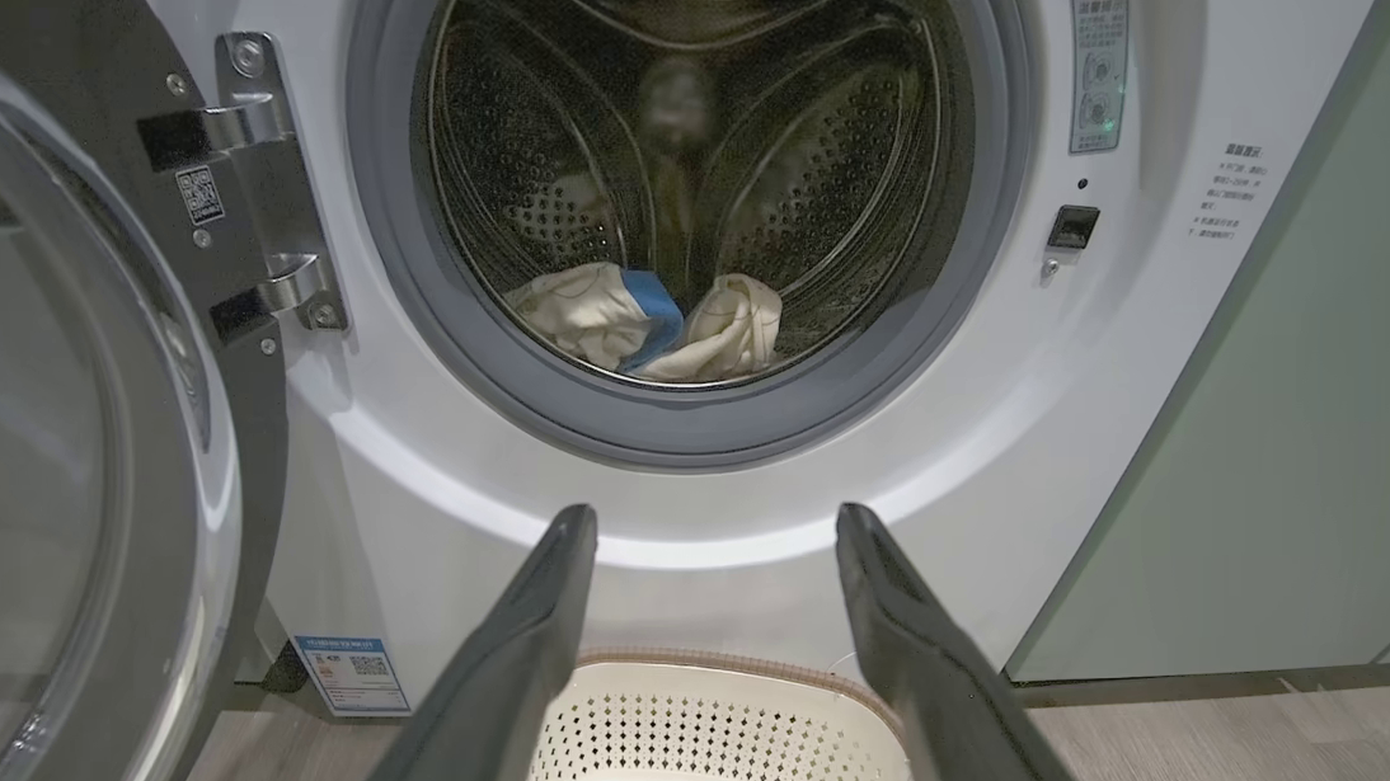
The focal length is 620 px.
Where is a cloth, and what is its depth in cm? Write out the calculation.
Pixel: (599, 309)
Opposite edges: (554, 343), (655, 276)
Size in the image = sqrt((655 - 554)**2 + (343 - 276)**2) = 121 px
Physical size ~ 8.3 cm
Depth = focal length * physical size / size in the image = 620 * 8.3 / 121 = 42.5 cm
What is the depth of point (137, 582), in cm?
21.2
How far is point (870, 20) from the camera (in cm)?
30.0
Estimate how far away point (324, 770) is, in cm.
53.7
